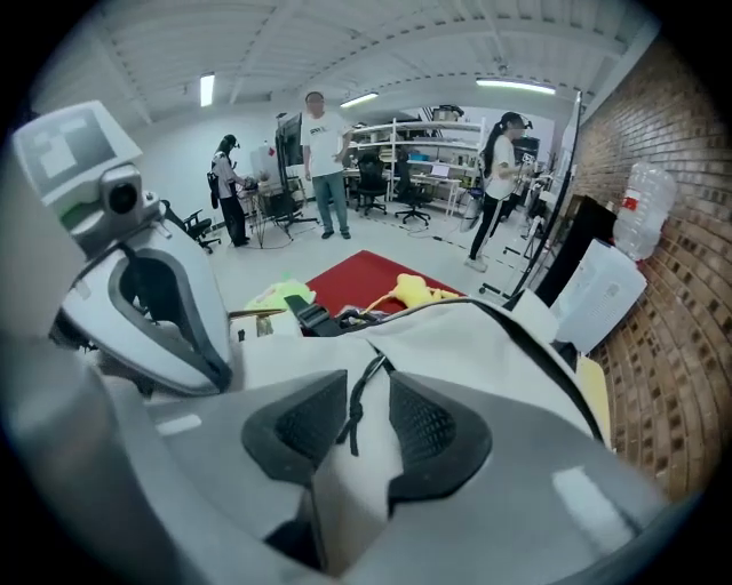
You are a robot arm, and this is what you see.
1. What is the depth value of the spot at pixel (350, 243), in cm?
220.0 centimeters, roughly.
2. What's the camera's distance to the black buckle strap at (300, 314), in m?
It's 0.188 meters away.
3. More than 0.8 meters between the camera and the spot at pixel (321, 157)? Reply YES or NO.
YES
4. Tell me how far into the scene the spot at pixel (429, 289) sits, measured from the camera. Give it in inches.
About 11.3 inches.
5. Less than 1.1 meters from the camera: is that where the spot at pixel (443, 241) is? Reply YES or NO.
NO
